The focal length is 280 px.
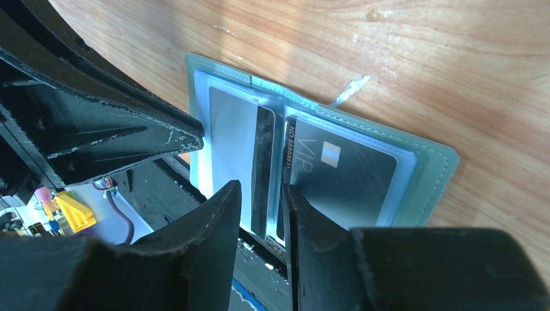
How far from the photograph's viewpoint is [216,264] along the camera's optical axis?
9.0 centimetres

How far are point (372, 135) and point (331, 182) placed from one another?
30 millimetres

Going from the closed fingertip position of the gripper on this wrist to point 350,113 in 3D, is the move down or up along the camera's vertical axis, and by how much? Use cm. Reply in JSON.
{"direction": "up", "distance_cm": 3.6}

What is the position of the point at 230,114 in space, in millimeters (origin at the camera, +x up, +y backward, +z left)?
(23, -160, 24)

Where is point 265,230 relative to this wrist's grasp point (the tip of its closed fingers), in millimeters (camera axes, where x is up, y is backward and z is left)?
(-31, -26, -2)

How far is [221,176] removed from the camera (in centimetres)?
18.6

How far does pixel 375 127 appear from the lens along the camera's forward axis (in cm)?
11.3

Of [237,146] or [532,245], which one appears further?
[237,146]

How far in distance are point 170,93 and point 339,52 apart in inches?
5.62

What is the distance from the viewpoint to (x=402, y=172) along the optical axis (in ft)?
0.353

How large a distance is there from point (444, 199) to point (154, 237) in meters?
0.106

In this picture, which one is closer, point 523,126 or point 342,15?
point 523,126

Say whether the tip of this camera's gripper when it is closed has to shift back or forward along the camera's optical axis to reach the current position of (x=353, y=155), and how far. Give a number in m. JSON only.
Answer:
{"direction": "back", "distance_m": 0.031}

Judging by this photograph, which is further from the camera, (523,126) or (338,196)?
(338,196)

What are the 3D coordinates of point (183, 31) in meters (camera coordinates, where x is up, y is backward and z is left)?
(0.077, -0.175, 0.056)

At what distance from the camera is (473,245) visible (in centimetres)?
3.2

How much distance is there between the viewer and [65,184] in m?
0.151

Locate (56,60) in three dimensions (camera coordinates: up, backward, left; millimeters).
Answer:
(43, -125, 98)

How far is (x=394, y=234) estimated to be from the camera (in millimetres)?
33

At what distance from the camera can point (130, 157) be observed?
16.7 centimetres

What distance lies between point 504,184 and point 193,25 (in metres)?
0.170

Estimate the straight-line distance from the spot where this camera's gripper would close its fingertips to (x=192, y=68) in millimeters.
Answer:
91

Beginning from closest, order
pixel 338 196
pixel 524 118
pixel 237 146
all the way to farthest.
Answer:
pixel 524 118, pixel 338 196, pixel 237 146

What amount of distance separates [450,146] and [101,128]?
165 millimetres

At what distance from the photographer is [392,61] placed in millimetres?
103

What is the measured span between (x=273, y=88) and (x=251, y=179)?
0.055 metres

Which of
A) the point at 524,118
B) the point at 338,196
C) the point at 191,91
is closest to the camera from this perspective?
the point at 524,118
